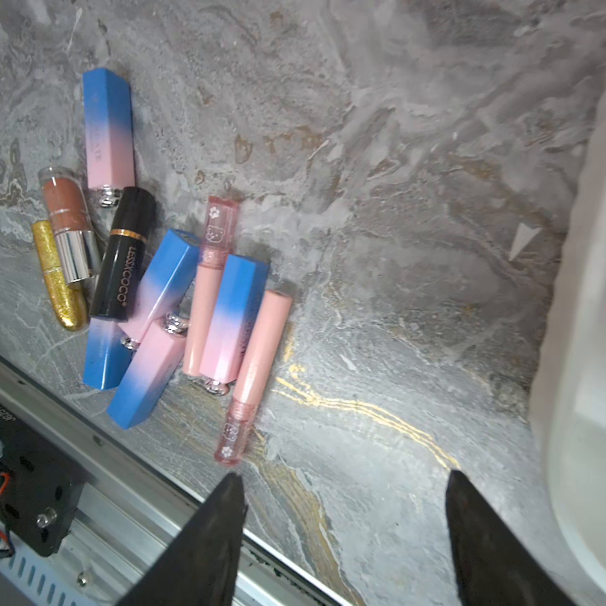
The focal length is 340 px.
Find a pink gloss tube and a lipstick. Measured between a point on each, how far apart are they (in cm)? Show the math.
Pink gloss tube: at (273, 312), depth: about 19.3 cm
Lipstick: at (222, 209), depth: about 20.2 cm
Difference in the image plane: about 6.5 cm
Depth difference = 20.2 - 19.3 = 0.9 cm
Total distance = sqrt(difference in the image plane^2 + depth difference^2) = sqrt(6.5^2 + 0.9^2) = 6.6 cm
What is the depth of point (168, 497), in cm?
23.4
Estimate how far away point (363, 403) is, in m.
0.20
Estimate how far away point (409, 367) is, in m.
0.19
